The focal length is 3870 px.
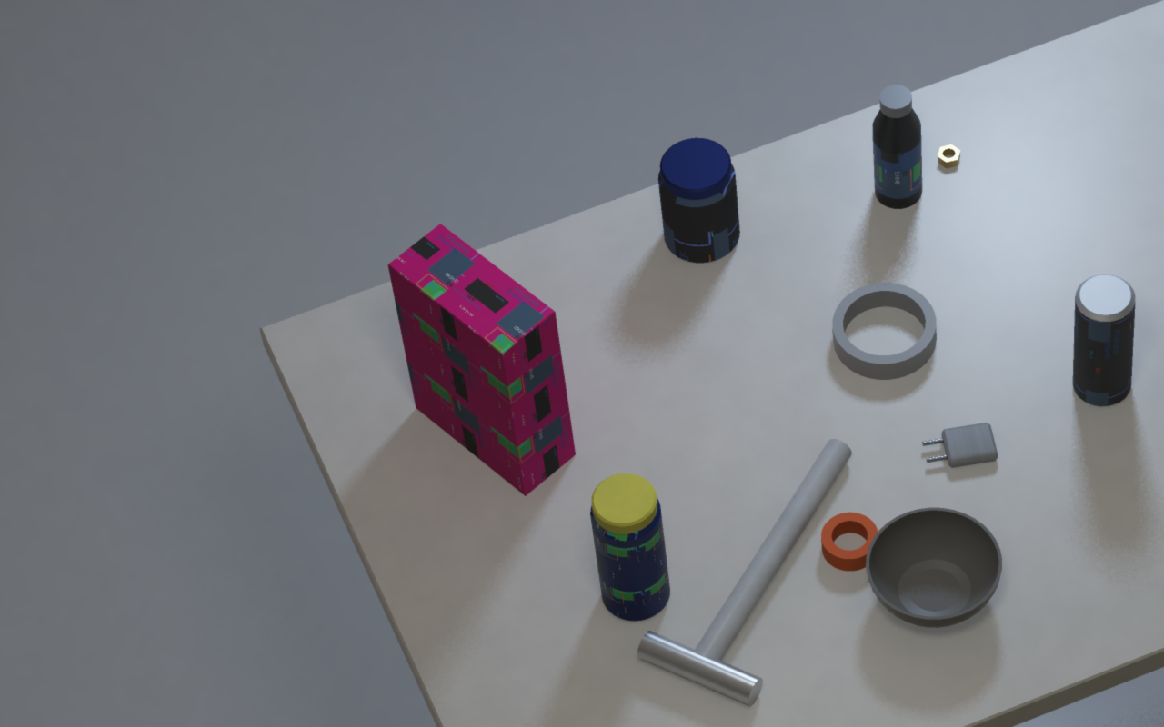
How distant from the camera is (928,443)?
11.456 ft

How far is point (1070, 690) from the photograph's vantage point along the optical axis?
131.35 inches

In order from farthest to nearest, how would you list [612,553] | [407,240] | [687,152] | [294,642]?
[407,240], [294,642], [687,152], [612,553]

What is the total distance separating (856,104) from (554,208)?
1.321 feet

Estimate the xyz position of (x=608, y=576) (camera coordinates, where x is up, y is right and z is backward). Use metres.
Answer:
(-0.185, 0.023, -3.361)

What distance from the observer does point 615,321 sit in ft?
11.87

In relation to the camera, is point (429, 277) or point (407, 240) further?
point (407, 240)

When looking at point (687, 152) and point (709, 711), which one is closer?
point (709, 711)

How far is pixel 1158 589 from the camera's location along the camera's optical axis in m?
3.38

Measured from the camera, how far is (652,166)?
4.77 m

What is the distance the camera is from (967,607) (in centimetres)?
338.1

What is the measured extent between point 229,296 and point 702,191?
1259 mm

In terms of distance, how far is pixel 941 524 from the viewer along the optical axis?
11.189ft

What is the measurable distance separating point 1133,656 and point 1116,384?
272 millimetres

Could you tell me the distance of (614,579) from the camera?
3359 mm

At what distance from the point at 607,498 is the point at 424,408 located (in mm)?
308

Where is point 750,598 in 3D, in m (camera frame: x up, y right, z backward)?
(-0.206, 0.148, -3.388)

